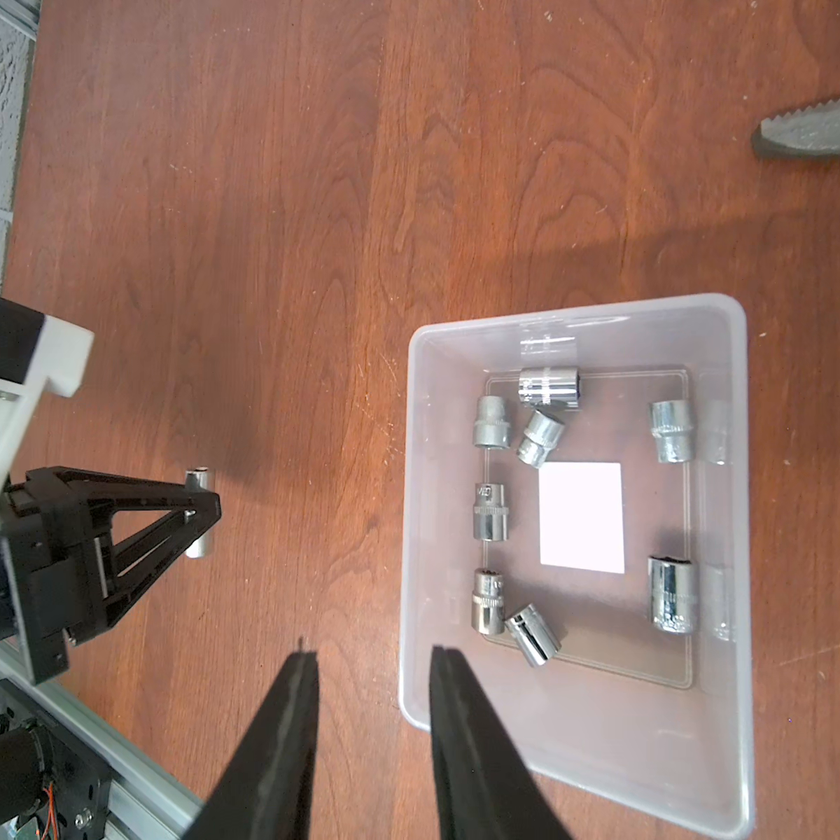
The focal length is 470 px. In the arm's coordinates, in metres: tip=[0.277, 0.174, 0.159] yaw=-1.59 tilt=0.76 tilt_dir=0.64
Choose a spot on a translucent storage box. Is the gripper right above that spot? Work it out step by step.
Translucent storage box: at (631, 719)
Going straight down, the gripper lands at: (537, 560)
Error right in the image ≈ 0.038 m
Error up in the image ≈ -0.056 m
Image right, in the arm's axes = (cos(yaw), sin(yaw)) = (cos(-1.59), sin(-1.59)) = (-0.019, -1.000)
Image up, in the arm's axes = (-sin(yaw), cos(yaw)) = (1.000, -0.019)
Move = error right × image right + error up × image up = 0.038 × (-0.019, -1.000) + (-0.056) × (1.000, -0.019) = (-0.057, -0.037) m
Goal = tip + move = (0.277, 0.174) + (-0.057, -0.037) = (0.220, 0.137) m
Length of the move = √((-0.057)² + (-0.037)²) = 0.068 m
Lined up (within 0.02 m)? 0.068 ≥ 0.02, so no
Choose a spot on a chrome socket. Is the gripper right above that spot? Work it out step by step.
Chrome socket: at (491, 494)
Going straight down, the gripper lands at: (537, 560)
Error right in the image ≈ -0.020 m
Error up in the image ≈ 0.030 m
Image right, in the arm's axes = (cos(yaw), sin(yaw)) = (cos(-1.59), sin(-1.59)) = (-0.019, -1.000)
Image up, in the arm's axes = (-sin(yaw), cos(yaw)) = (1.000, -0.019)
Move = error right × image right + error up × image up = -0.020 × (-0.019, -1.000) + 0.030 × (1.000, -0.019) = (0.030, 0.019) m
Goal = tip + move = (0.277, 0.174) + (0.030, 0.019) = (0.307, 0.193) m
Length of the move = √(0.030² + 0.019²) = 0.036 m
Lined up (within 0.02 m)? 0.036 ≥ 0.02, so no
